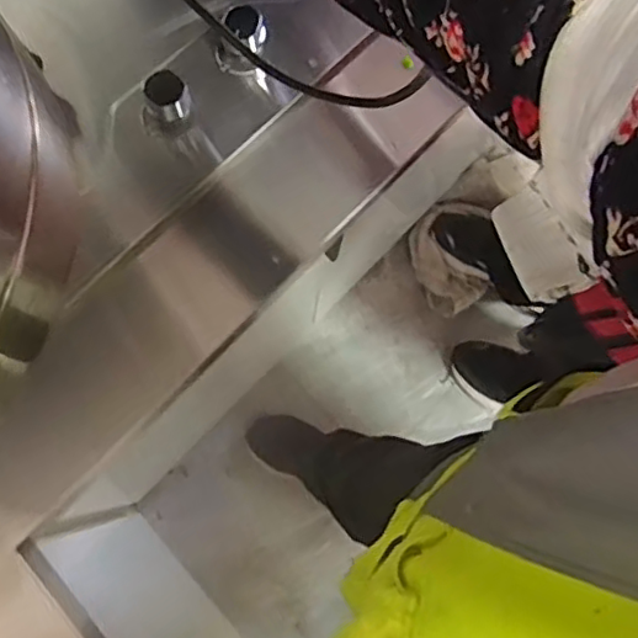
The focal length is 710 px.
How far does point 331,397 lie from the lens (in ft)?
4.533

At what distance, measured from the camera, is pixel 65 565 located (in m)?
0.901

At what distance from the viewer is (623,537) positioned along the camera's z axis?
0.185 metres

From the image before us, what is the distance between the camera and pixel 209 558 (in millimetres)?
1328

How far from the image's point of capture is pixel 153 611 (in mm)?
966

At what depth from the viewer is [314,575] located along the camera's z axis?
4.306ft

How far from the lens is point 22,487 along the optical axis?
859mm

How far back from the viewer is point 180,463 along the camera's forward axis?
1.355 m

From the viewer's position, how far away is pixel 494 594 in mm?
218

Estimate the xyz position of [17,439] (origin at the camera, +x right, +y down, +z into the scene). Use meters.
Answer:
(-0.364, 0.136, 0.851)
